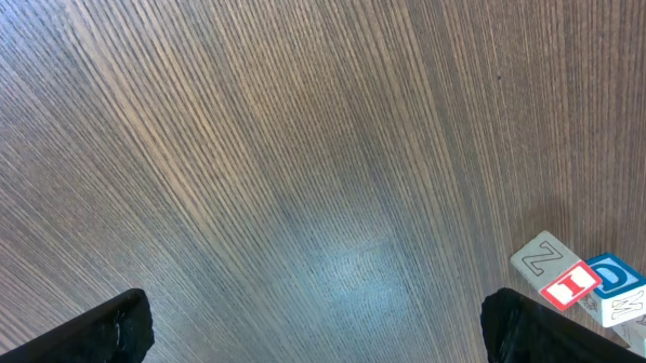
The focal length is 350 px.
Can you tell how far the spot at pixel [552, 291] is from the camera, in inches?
8.0

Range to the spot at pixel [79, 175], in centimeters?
16.8

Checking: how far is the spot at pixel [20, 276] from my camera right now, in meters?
0.189

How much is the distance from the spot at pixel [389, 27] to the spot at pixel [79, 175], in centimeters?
16.1

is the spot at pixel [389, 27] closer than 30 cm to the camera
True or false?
True

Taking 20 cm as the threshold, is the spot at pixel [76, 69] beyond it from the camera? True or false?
False

